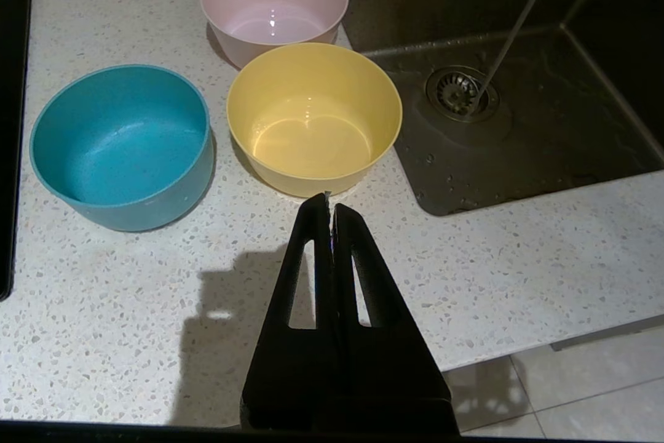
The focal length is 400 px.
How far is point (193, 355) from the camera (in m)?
0.255
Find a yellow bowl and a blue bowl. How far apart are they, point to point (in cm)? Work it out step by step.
Yellow bowl: at (313, 100), depth ≈ 33.6 cm
Blue bowl: at (122, 146), depth ≈ 31.3 cm
Difference in the image plane ≈ 15.7 cm
Depth difference = 33.6 − 31.3 = 2.3 cm
Total distance = √(difference in the image plane² + depth difference²) = √(15.7² + 2.3²) = 15.9 cm
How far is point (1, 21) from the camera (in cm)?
37.2
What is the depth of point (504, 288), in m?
0.276
